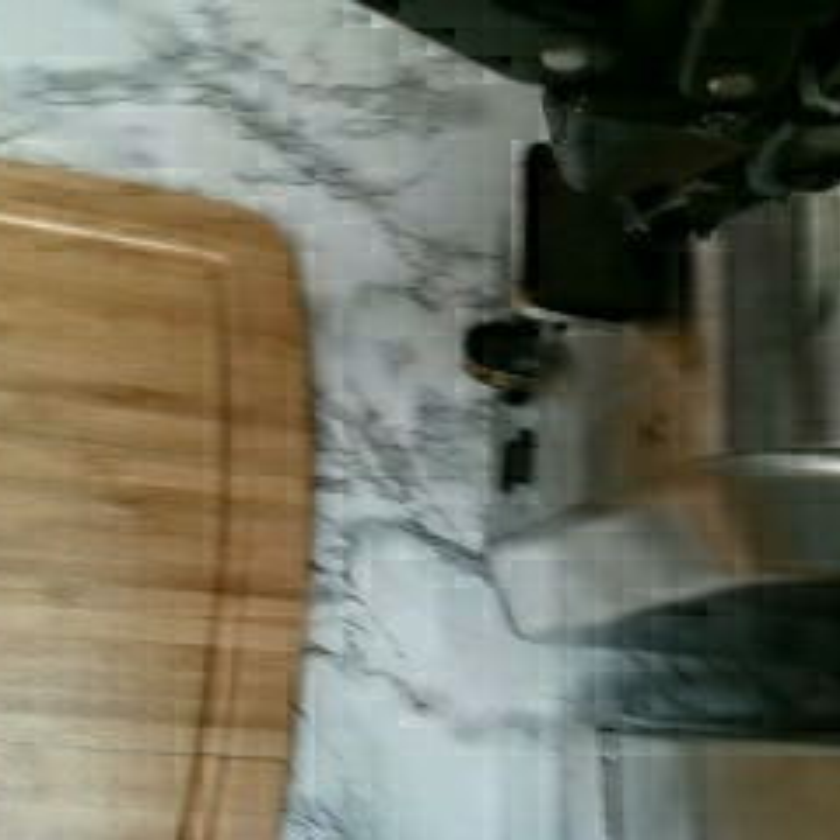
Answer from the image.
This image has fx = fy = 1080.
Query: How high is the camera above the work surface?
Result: The camera is at 34.8 cm.
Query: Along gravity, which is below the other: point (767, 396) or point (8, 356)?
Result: Point (8, 356) is lower.
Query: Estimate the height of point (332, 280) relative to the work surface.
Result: Its height is 0.0 cm.
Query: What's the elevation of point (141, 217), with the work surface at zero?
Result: Its height is 1.9 cm.
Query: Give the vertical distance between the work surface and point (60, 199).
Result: Its height is 2.0 cm.
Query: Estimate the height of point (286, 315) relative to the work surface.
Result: It's 1.8 cm up.
